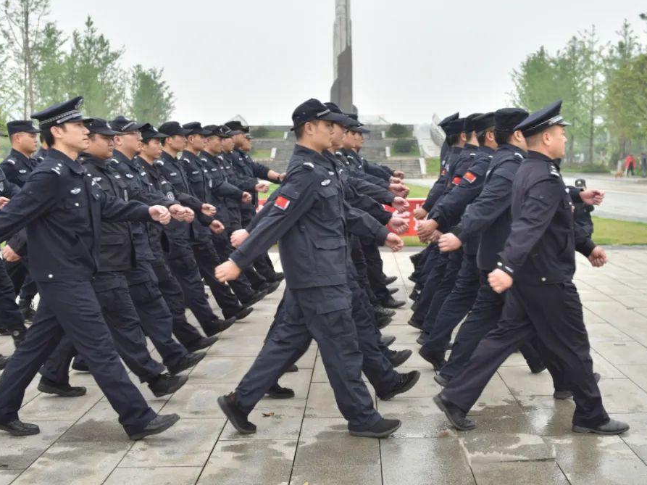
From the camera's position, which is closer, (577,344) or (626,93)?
(577,344)

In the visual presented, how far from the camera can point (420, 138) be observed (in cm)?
6476

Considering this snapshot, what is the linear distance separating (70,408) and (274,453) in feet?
6.12

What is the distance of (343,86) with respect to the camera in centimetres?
2598

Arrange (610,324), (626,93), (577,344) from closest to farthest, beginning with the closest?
(577,344) → (610,324) → (626,93)

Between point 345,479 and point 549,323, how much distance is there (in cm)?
161

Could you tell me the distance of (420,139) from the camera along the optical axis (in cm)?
6432

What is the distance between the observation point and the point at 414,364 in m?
7.87

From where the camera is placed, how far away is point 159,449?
5.58 meters

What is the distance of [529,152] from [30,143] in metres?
6.19

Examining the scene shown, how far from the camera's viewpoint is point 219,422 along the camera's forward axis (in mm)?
6151

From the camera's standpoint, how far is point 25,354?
5.83 metres

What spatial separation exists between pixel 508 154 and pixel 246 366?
2895mm

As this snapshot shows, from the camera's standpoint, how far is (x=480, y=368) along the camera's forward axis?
5.84 m

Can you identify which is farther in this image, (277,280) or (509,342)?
(277,280)

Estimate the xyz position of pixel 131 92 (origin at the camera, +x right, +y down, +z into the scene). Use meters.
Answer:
(-13.24, -10.35, 64.10)

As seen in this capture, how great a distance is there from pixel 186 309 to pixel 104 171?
4.09 metres

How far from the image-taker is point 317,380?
287 inches

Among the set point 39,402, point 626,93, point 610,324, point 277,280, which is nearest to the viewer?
point 39,402

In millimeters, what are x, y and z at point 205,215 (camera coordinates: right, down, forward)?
(-1221, -277, 9623)

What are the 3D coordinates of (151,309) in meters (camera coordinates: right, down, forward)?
(-1.36, 0.53, 7.37)

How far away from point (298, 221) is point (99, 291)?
1.61 metres

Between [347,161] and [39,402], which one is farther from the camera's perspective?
[347,161]
